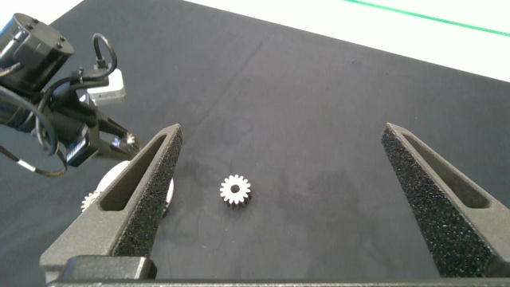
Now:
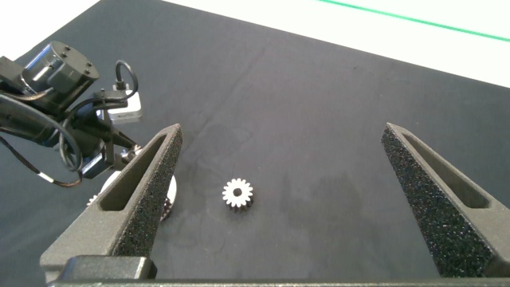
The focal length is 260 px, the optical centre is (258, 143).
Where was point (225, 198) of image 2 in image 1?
[222, 195]
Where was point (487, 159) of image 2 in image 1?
[485, 153]
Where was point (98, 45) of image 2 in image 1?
[92, 39]
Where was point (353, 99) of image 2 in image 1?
[351, 93]
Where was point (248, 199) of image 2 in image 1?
[245, 196]
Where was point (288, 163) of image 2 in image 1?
[286, 158]
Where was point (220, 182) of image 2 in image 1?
[217, 178]
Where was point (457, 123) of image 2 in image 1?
[455, 118]
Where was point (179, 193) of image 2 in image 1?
[176, 190]
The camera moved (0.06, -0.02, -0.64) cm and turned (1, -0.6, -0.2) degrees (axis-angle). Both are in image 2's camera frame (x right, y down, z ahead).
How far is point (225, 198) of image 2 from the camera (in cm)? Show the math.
Same point in image 1: (222, 195)
Lens distortion: small
With the camera's turn undone = (222, 195) rotated by (-1, 0.6, 0.2) degrees = (224, 200)
Parallax in y = 200 - 198 = 2 px, too small to triangulate
Depth ≈ 43.8 cm
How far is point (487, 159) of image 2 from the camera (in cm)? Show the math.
Same point in image 1: (485, 153)
Lens distortion: small
With the camera's turn undone = (485, 153) rotated by (-1, 0.6, 0.2) degrees = (490, 158)
Parallax in x = 490 - 487 = 3 px, too small to triangulate
Depth ≈ 48.1 cm
